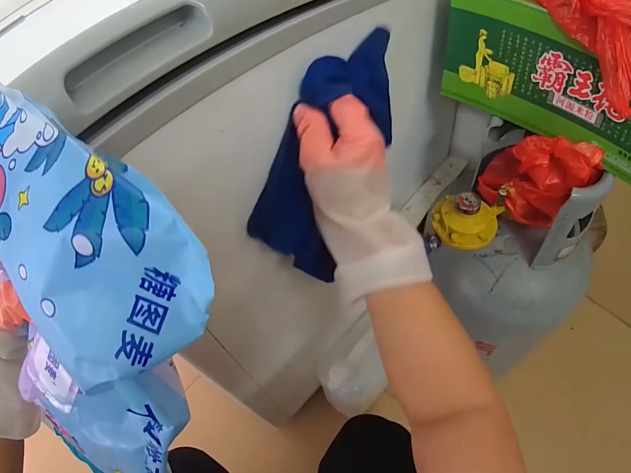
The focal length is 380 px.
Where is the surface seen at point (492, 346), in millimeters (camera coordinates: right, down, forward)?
(298, 181, 568)

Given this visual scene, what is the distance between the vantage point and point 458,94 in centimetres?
47.3

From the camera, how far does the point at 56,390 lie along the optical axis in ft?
0.543

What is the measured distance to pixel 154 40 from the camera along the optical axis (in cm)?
22.8

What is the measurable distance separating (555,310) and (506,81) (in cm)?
33.8

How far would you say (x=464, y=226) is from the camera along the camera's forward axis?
1.402 ft

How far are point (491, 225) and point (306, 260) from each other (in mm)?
231

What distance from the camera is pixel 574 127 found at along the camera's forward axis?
37.9cm

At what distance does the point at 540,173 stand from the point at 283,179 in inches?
13.34

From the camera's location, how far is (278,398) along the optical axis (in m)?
0.734

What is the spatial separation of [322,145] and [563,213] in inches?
12.02

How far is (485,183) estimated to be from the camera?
513mm

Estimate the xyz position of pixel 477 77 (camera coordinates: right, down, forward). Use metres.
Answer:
(0.212, -0.209, 0.433)

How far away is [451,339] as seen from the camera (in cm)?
29.8

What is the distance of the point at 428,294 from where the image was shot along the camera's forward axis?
0.317 m

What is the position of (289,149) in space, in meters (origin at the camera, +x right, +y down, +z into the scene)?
(-0.023, -0.076, 0.326)

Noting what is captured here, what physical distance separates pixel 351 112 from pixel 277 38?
0.285 ft
